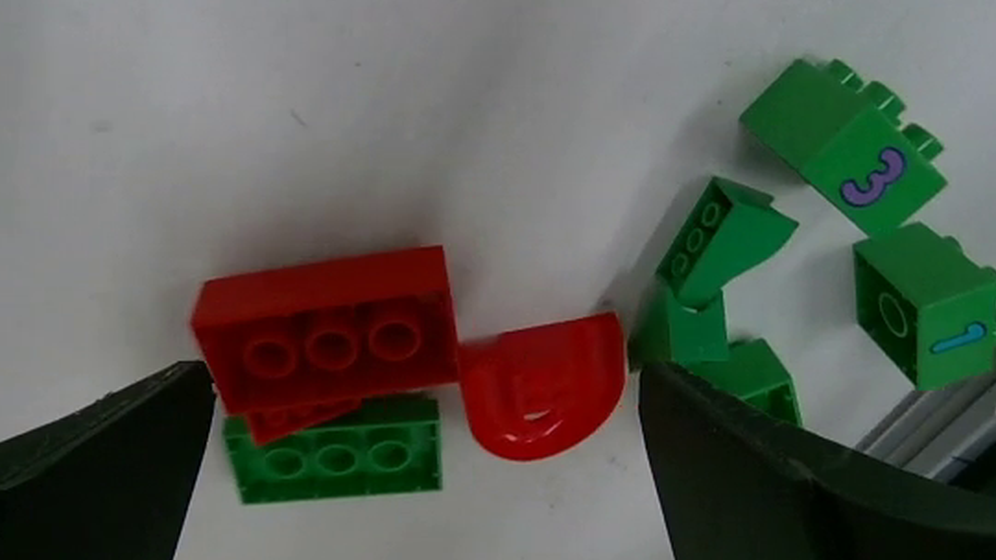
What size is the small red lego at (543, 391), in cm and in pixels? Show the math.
Real size ≈ 4.7 cm
Endpoints: (464, 407), (624, 375)
Size in pixels = √((624 - 464)² + (407 - 375)²) = 163 px
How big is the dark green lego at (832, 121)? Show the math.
Real size ≈ 4.3 cm
Endpoints: (780, 76), (925, 202)
Size in pixels = √((925 - 780)² + (202 - 76)²) = 192 px
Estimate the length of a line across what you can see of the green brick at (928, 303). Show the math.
Real size ≈ 4.2 cm
Endpoints: (928, 229), (928, 387)
Size in pixels = 387 - 229 = 158 px
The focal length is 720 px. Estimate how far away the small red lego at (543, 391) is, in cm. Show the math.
Distance = focal length × real size / size in pixels = 720 × 4.7 / 163 = 20.8 cm
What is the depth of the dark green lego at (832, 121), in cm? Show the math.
Distance = focal length × real size / size in pixels = 720 × 4.3 / 192 = 16.1 cm
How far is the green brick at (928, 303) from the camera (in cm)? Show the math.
Distance = focal length × real size / size in pixels = 720 × 4.2 / 158 = 19.1 cm
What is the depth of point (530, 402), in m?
0.20
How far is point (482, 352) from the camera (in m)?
0.21
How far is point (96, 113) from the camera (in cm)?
16.5
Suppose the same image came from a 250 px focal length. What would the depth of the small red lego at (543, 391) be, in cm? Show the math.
Distance = focal length × real size / size in pixels = 250 × 4.7 / 163 = 7.2 cm
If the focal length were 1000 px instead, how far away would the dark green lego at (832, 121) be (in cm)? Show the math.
Distance = focal length × real size / size in pixels = 1000 × 4.3 / 192 = 22.4 cm
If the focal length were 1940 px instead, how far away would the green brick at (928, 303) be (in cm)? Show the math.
Distance = focal length × real size / size in pixels = 1940 × 4.2 / 158 = 51.6 cm
